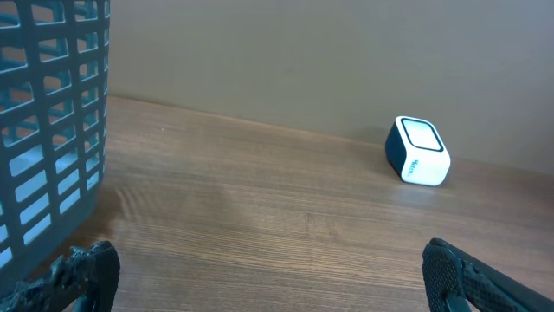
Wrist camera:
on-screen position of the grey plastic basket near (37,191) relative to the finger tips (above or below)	above
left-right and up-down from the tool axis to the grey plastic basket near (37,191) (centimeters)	left by 18.1, down by 4.4
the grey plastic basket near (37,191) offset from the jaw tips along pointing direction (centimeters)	10.5
